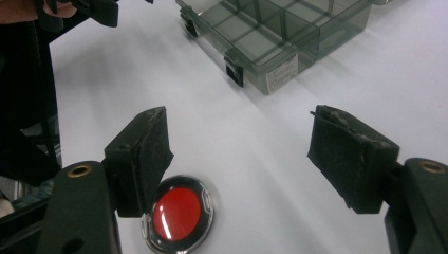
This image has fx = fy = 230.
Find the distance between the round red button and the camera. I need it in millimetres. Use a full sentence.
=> In this image, the depth of the round red button is roughly 176mm.
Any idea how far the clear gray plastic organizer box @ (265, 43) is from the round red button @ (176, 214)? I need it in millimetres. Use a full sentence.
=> Taking depth into account, the clear gray plastic organizer box @ (265, 43) and the round red button @ (176, 214) are 200mm apart.
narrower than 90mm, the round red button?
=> Yes.
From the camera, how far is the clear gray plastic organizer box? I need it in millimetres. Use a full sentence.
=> Along the camera's viewing axis, the clear gray plastic organizer box is 261mm out.
